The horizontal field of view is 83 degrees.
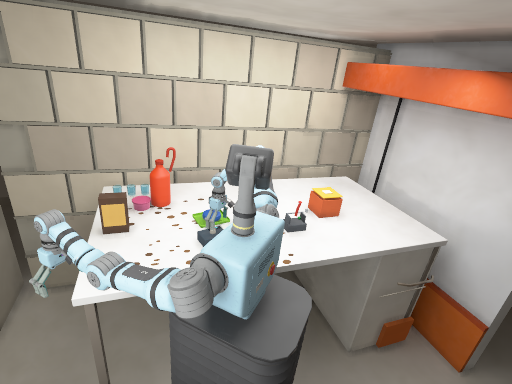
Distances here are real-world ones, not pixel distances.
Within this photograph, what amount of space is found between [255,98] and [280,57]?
12.75 inches

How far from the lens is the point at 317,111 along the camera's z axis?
89.65 inches

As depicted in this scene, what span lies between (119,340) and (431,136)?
2499 mm

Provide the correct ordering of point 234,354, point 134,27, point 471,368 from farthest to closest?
point 471,368 → point 134,27 → point 234,354

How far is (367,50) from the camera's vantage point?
7.207ft

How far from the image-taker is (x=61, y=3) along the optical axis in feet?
4.983

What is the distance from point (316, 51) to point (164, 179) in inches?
55.46

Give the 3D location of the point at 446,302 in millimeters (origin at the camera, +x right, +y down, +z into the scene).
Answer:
(1283, 744, 1933)

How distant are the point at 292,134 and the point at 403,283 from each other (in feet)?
4.262

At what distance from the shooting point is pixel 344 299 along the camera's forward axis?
1935 mm

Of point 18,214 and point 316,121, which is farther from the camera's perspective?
point 316,121

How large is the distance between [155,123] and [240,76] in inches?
25.90

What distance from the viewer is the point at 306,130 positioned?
2.314 metres

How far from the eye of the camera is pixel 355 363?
1.866 meters

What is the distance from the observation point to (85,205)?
6.514 feet

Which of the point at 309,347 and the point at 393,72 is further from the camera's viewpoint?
the point at 309,347

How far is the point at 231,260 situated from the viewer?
2.285 feet

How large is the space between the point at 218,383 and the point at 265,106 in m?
1.751

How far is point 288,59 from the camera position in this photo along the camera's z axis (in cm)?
202.7

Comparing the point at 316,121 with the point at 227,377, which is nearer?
the point at 227,377

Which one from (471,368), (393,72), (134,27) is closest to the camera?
(134,27)

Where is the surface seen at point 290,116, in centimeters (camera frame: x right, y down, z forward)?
(26.7, -58.3, 221.7)

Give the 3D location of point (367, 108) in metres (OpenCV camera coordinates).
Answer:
(0.941, -0.705, 2.423)
